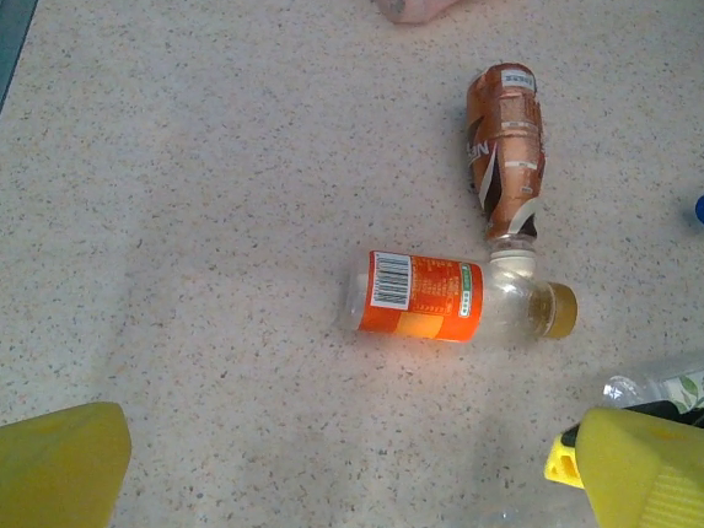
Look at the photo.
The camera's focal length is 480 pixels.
What's the camera depth reading for the orange bottle at (424, 297)?
308 mm.
Please tell me the depth of the crinkled brown bottle as seen from the camera.
354 mm.
Which is the more faraway one, pixel (473, 434) or pixel (505, 15)?
Pixel (505, 15).
